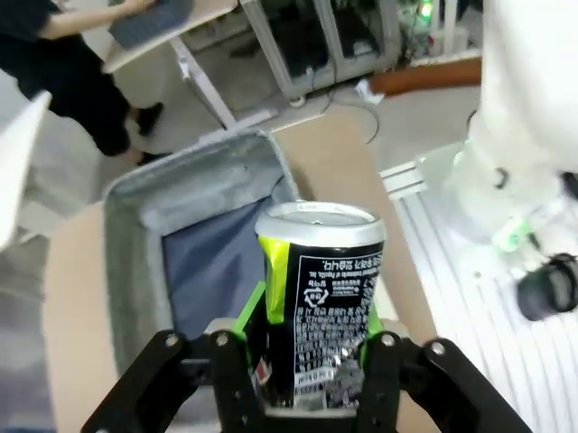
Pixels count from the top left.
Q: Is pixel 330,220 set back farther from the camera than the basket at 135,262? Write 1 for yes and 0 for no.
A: 0
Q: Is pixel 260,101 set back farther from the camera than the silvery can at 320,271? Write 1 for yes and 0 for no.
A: 1
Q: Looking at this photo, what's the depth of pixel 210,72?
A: 195.2 centimeters
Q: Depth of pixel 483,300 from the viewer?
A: 42.2 centimeters
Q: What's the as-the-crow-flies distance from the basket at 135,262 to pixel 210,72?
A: 189.9 centimeters
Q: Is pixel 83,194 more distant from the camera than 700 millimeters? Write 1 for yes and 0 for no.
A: 1
